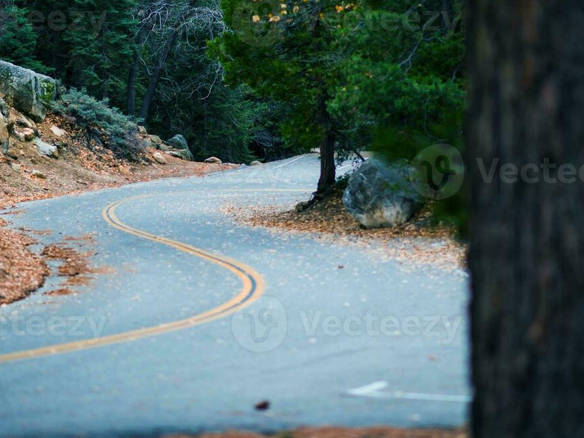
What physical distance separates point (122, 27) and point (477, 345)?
44530 millimetres

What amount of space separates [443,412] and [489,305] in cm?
352

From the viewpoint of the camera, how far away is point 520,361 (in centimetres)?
335

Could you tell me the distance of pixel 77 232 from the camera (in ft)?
67.2

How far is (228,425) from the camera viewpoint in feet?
21.0

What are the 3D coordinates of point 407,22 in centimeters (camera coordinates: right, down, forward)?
(230, -394, 1704)

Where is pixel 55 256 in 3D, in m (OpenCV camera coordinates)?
(-4.76, 0.75, 17.34)

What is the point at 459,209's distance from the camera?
5750 mm

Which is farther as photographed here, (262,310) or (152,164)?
(152,164)

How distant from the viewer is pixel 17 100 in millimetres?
36195

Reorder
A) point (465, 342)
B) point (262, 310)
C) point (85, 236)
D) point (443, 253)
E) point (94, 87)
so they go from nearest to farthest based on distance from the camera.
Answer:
point (465, 342)
point (262, 310)
point (443, 253)
point (85, 236)
point (94, 87)

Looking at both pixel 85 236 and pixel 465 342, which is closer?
pixel 465 342

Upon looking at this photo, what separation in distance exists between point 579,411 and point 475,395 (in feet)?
1.38

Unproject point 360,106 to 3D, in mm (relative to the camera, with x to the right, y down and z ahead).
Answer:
(1350, -2225, 16859)

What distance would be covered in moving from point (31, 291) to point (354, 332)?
19.5 feet

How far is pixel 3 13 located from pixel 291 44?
21.4 metres

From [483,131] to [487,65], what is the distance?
258 millimetres

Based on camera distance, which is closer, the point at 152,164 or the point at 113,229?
the point at 113,229

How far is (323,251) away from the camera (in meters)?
17.8

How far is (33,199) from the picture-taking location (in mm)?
28451

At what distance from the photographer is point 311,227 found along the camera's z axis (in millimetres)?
21387

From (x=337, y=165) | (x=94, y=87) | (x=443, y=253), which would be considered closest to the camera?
(x=443, y=253)

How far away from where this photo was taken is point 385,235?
762 inches
